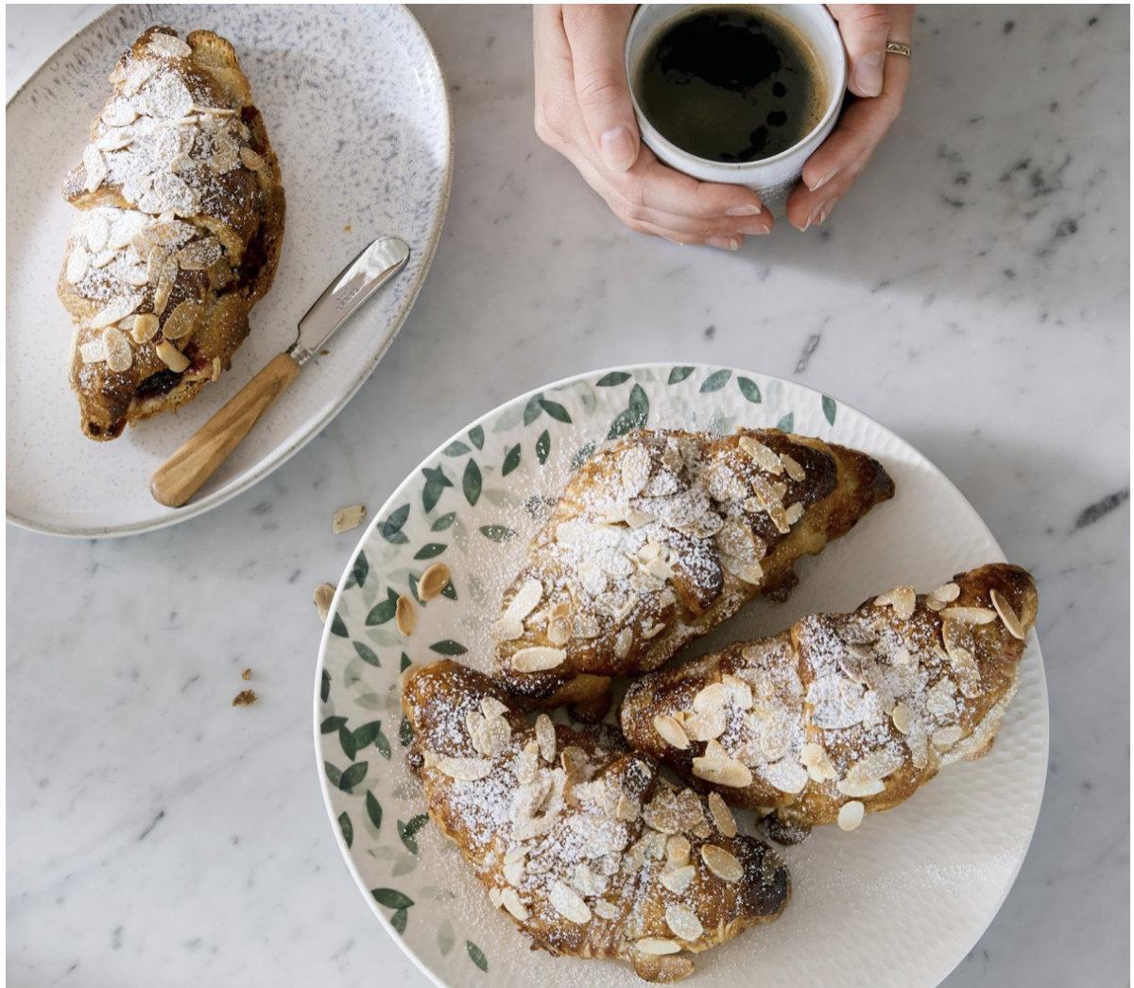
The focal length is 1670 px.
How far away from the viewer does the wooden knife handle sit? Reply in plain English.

The scene depth at the wooden knife handle is 653 mm.

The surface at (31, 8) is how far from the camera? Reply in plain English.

The distance from the camera to the surface at (31, 8) comes out to 707 mm.

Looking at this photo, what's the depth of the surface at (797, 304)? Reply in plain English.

The camera is separated from the surface at (797, 304) by 686 mm.

